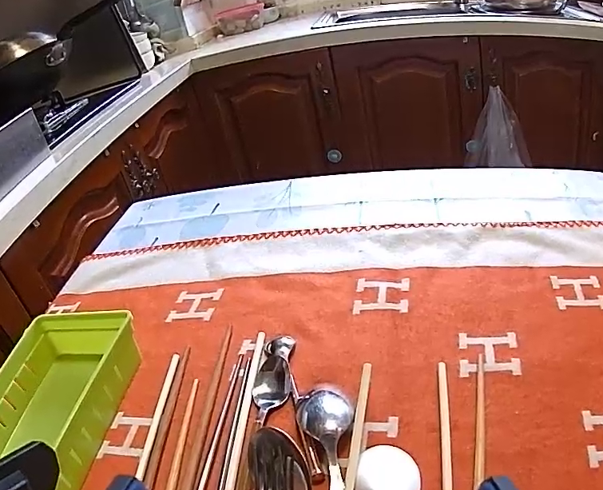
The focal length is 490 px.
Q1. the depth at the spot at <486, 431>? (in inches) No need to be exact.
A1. 11

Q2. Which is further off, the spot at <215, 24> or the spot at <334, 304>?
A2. spot at <215, 24>

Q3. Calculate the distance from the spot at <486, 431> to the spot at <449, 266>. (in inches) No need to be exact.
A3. 7

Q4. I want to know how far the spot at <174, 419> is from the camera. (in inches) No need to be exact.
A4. 13

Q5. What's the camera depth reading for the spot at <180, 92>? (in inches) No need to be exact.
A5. 45

